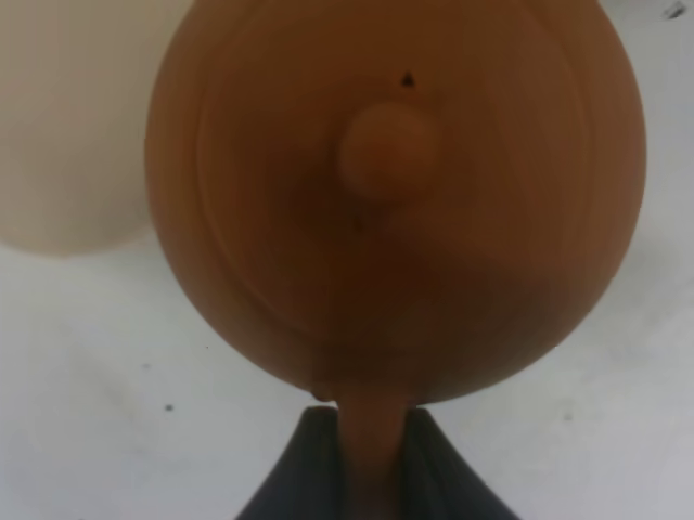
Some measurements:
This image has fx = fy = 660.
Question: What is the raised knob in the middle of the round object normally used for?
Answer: Gripping or lifting it

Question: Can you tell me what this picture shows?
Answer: A round, brown lid-like object with a knob in the middle is seen up close above a pale, speckled surface, with dark gripper fingers at the bottom edge and a cream-colored object at the upper left.

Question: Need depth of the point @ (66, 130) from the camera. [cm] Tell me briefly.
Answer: The depth is 20.7 cm.

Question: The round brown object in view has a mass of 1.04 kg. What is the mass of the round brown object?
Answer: Its mass is 1.04 kg.

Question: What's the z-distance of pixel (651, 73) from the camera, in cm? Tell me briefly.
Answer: I'd estimate 17.1 cm.

